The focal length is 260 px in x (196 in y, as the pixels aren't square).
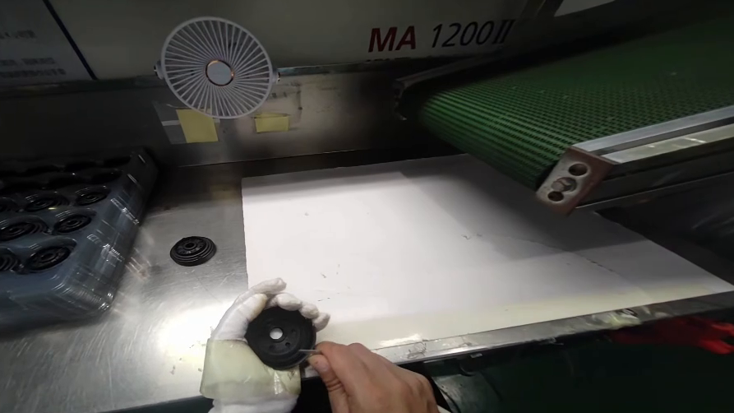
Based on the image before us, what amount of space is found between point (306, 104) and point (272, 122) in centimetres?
8.5

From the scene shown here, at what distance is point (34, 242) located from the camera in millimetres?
219

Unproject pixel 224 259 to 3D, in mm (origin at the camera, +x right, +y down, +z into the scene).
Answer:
(-199, 100, 323)

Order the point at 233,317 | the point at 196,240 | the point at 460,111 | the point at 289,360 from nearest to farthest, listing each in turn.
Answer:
the point at 233,317
the point at 289,360
the point at 196,240
the point at 460,111

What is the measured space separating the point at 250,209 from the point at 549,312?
1.445 feet

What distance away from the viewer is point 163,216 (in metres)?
0.381

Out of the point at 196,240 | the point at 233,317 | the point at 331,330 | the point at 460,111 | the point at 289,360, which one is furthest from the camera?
the point at 460,111

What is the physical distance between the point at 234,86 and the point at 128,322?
44.9 centimetres

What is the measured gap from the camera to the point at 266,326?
209mm

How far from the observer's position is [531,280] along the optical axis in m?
0.386

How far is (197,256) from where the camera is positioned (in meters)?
0.305

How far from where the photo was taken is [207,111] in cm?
35.9

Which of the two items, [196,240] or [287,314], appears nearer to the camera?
[287,314]

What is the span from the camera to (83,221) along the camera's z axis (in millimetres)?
266

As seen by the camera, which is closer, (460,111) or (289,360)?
(289,360)

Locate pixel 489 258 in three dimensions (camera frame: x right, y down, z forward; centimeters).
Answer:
(15.9, 9.6, 40.9)

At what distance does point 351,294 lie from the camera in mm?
312

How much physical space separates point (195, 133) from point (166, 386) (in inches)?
21.88

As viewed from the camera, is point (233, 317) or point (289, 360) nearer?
point (233, 317)

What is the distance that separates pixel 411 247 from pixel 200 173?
651 millimetres

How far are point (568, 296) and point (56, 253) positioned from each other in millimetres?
619

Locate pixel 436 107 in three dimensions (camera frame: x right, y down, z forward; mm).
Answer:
(88, -179, 414)

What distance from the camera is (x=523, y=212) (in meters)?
0.521
